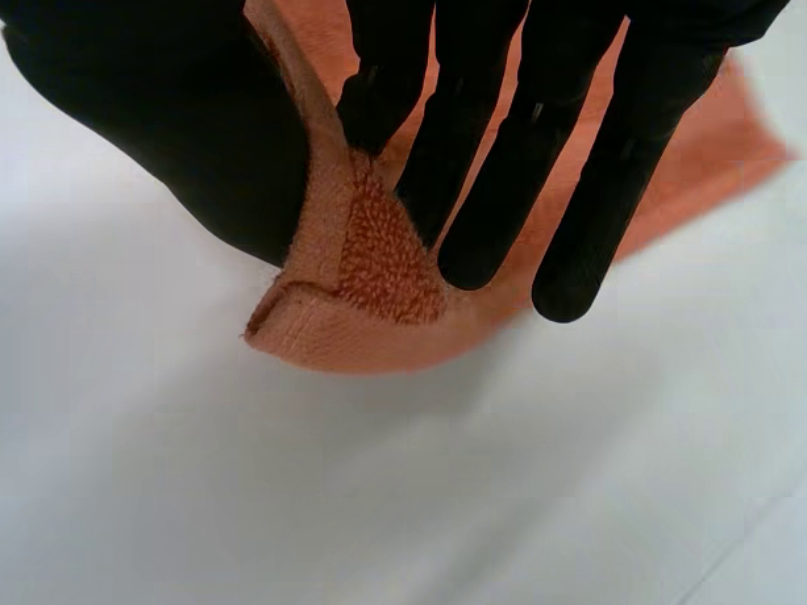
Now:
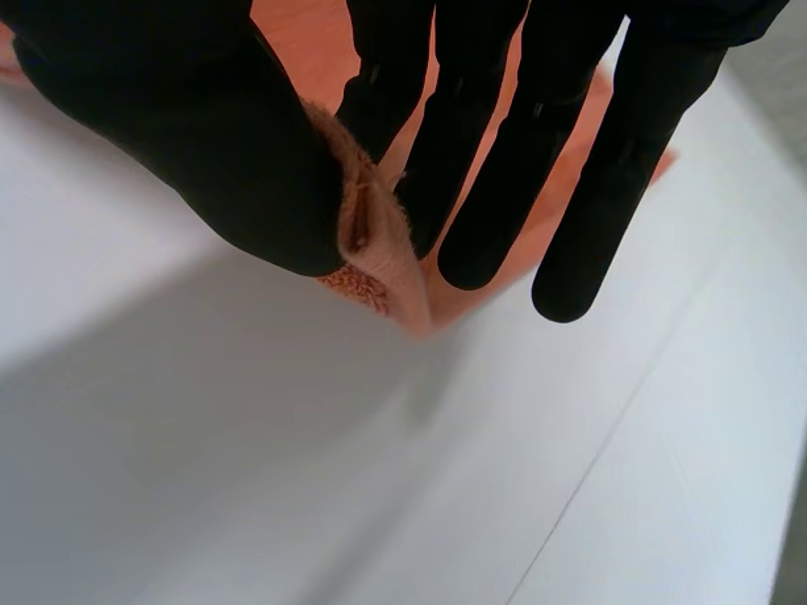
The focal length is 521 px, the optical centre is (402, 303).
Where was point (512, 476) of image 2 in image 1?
[697, 497]
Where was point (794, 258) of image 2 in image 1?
out of view
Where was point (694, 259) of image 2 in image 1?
out of view
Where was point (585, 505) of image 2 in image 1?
[766, 538]
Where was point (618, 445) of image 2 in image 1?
[805, 488]
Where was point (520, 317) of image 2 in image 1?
[714, 354]
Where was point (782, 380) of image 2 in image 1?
out of view
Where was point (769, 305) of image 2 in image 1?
out of view
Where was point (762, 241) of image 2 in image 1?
out of view
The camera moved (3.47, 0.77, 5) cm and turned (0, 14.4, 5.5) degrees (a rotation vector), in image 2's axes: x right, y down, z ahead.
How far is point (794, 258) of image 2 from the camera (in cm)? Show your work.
Match in image 1: out of view, so can't triangulate
Estimated depth ≈ 45.6 cm
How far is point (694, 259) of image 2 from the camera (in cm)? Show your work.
Match in image 1: out of view, so can't triangulate
Estimated depth ≈ 35.6 cm
